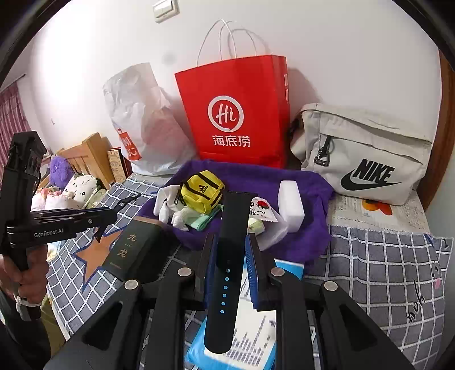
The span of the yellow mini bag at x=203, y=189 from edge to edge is eight centimetres.
